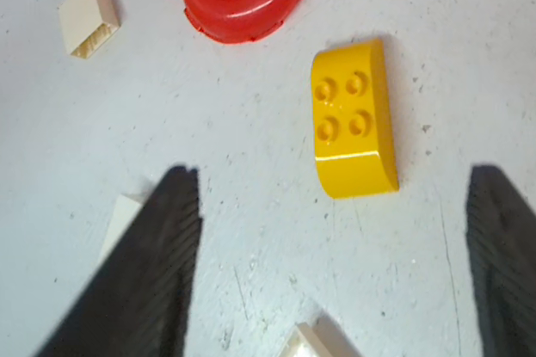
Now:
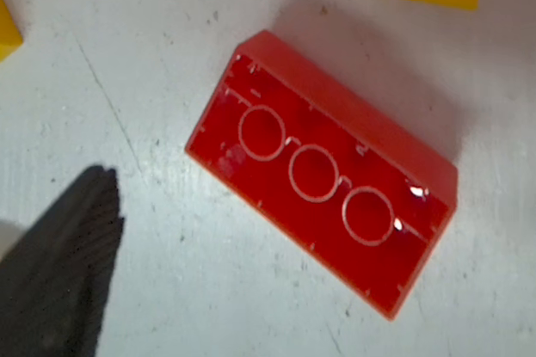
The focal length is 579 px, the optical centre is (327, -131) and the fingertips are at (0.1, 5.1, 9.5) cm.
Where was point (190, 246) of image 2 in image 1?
out of view
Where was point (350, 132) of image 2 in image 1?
out of view
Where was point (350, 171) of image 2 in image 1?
out of view
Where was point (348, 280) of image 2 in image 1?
out of view
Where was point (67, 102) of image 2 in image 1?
[417, 258]
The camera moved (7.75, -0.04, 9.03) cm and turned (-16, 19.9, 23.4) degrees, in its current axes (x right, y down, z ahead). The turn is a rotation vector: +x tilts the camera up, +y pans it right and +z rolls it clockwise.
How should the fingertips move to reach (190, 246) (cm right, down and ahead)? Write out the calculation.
Match in image 1: out of view, so can't triangulate
Depth by eye ≈ 17.9 cm
Right of the camera ≈ -4.2 cm
Down from the camera ≈ 10.9 cm
From the fingertips = (right, down, depth) - fingertips = (-4.2, 10.9, 17.9) - (0.1, 5.1, 9.5) = (-4.3, 5.8, 8.4) cm
Between the fingers? no
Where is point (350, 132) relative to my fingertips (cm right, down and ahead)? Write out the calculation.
Match in image 1: out of view, so can't triangulate
Depth by eye ≈ 14.7 cm
Right of the camera ≈ 0.6 cm
Down from the camera ≈ 6.2 cm
From the fingertips = (right, down, depth) - fingertips = (0.6, 6.2, 14.7) - (0.1, 5.1, 9.5) = (0.5, 1.1, 5.2) cm
Between the fingers? no
